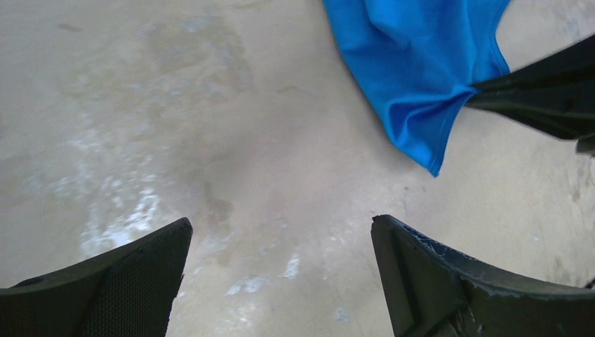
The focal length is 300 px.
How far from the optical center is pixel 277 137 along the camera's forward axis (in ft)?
0.889

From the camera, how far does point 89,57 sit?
232 millimetres

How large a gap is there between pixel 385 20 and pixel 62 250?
1.064 feet

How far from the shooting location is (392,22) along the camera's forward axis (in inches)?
10.44

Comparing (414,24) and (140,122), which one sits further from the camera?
(414,24)

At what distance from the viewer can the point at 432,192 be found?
0.313 meters

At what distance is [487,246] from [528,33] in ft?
0.812

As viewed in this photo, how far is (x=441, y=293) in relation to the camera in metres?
0.086

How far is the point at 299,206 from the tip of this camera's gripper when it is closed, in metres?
0.130

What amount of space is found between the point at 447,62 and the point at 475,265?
0.217 metres

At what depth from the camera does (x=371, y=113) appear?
0.294 m

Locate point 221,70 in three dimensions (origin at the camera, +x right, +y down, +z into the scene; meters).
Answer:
(-0.069, -0.086, 0.258)

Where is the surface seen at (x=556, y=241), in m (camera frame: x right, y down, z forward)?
(0.306, 0.085, 0.359)

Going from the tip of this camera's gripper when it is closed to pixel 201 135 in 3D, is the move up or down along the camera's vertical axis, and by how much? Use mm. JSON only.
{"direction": "up", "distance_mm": 56}

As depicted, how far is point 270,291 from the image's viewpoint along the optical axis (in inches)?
10.68

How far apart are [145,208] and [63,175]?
6.4 centimetres

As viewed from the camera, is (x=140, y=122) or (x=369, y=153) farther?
(x=369, y=153)

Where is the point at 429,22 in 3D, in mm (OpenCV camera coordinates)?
(117, -137, 275)

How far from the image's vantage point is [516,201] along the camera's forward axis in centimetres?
34.2

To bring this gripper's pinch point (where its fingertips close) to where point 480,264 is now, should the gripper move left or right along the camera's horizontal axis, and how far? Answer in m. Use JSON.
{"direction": "right", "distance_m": 0.063}

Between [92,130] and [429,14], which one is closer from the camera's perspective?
[92,130]

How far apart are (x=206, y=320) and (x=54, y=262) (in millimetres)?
126

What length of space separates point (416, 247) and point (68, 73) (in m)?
0.271

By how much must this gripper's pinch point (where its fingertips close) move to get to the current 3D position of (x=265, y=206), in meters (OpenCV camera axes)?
(-0.025, 0.006, 0.121)

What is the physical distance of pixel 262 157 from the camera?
10.54 inches
